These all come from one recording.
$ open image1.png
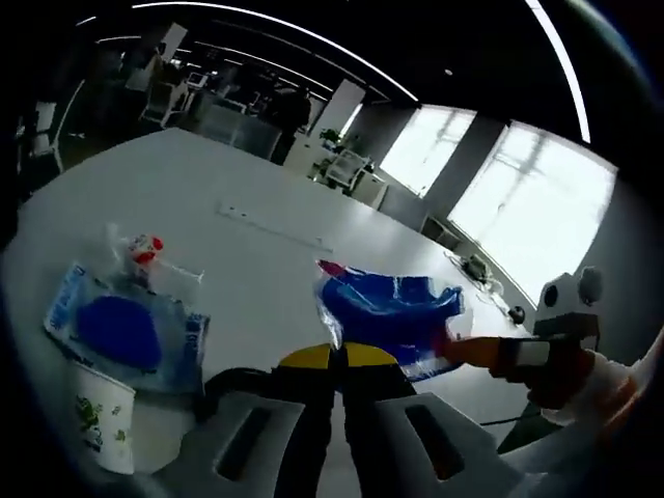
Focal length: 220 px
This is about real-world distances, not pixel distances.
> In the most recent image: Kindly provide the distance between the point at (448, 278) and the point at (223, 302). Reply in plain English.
That's roughly 93.9cm.
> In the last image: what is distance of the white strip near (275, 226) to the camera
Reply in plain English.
Looks like 48.9cm.
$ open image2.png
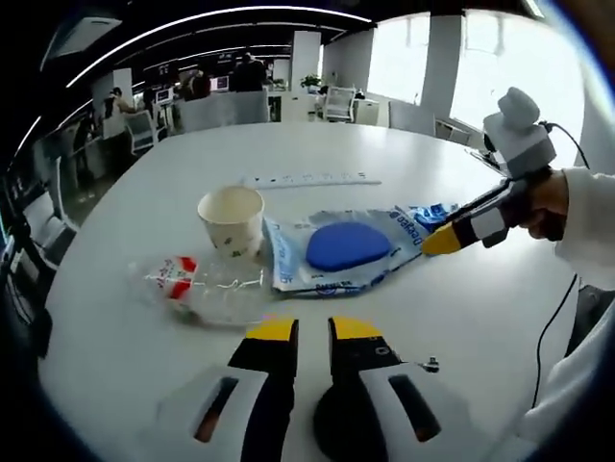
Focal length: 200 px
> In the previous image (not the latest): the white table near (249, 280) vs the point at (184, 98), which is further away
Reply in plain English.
The point at (184, 98) lies farther out.
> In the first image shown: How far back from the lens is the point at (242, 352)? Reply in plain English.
21.4cm from the camera.
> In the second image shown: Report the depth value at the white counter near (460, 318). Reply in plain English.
I'd estimate 18.5cm.
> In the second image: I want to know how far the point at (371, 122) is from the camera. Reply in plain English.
That's 296.1cm.
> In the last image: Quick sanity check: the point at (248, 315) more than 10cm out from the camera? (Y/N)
Y
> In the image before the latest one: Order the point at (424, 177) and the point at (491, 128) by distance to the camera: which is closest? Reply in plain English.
The point at (491, 128), I think.
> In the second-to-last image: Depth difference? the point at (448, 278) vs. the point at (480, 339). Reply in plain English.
Approximately 78.3cm.
